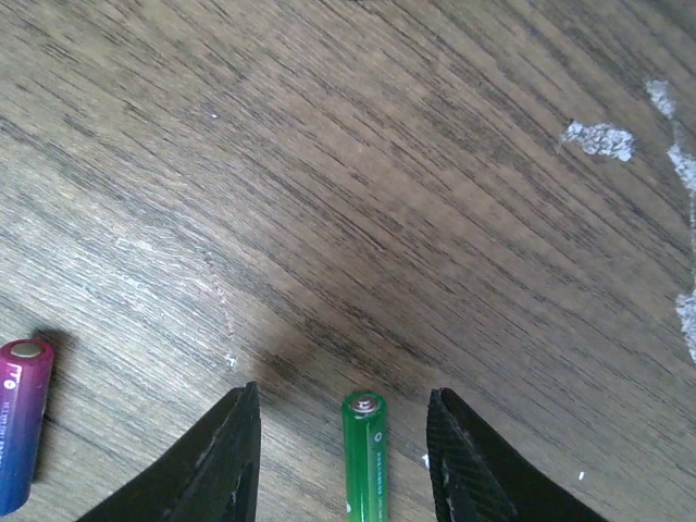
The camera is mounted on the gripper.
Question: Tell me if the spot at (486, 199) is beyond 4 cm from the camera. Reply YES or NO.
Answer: YES

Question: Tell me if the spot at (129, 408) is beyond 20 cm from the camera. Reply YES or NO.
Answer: NO

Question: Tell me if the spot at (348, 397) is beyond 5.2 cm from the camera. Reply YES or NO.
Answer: YES

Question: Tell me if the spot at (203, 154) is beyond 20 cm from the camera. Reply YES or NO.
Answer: NO

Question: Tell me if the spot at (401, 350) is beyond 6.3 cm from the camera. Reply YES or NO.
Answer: YES

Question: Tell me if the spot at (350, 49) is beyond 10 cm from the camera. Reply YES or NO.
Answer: NO

